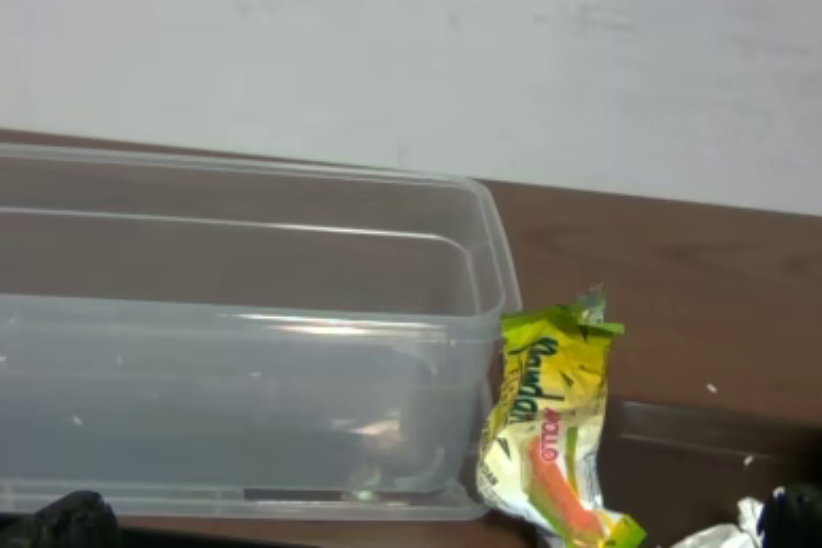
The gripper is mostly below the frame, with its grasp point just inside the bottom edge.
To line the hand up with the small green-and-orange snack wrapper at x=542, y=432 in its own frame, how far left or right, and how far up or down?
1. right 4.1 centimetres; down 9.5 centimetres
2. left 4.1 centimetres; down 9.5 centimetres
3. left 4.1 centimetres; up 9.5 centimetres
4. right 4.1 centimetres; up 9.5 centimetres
1

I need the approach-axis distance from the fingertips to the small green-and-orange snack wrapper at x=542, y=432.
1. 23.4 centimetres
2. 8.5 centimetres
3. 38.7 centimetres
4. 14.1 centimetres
4

